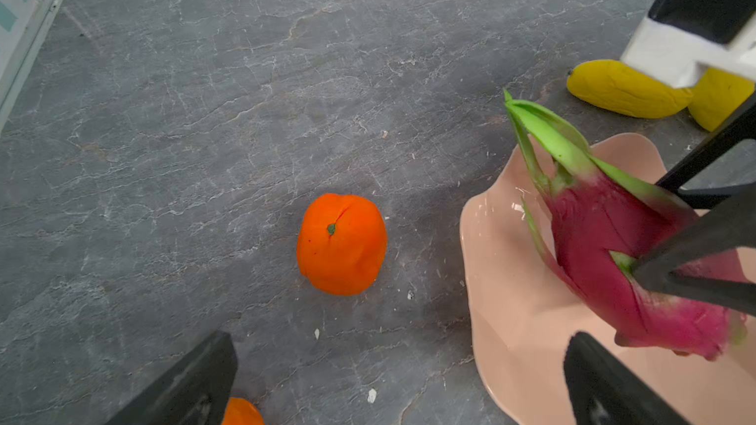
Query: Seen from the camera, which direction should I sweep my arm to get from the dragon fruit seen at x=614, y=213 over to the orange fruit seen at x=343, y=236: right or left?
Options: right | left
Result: left
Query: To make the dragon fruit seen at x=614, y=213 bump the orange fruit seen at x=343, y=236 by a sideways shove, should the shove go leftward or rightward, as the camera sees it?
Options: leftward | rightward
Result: leftward
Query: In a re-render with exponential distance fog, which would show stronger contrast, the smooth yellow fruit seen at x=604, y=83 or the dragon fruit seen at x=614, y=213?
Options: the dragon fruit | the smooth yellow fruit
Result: the dragon fruit
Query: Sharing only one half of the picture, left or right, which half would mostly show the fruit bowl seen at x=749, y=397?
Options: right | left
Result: right
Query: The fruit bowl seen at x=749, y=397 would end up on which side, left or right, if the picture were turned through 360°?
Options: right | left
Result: right
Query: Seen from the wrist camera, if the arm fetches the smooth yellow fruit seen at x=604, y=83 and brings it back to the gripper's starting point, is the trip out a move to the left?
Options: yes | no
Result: no
